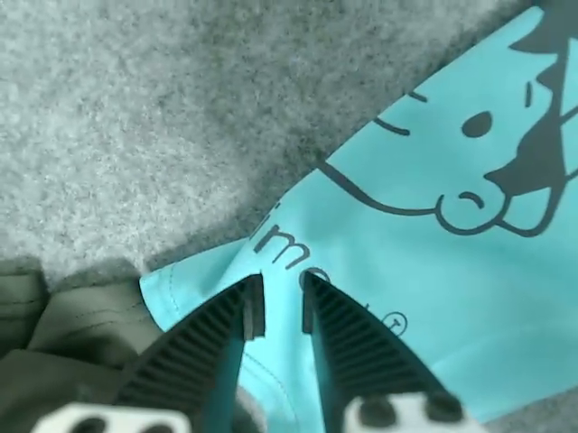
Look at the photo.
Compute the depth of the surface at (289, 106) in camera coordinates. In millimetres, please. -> about 149 mm
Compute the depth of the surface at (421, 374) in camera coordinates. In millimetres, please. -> about 85 mm
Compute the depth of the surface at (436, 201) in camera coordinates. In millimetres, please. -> about 149 mm
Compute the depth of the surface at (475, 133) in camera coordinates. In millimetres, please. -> about 148 mm
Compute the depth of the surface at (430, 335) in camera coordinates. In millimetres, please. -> about 158 mm
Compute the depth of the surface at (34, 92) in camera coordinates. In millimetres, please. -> about 151 mm
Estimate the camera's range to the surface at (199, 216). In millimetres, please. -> about 164 mm
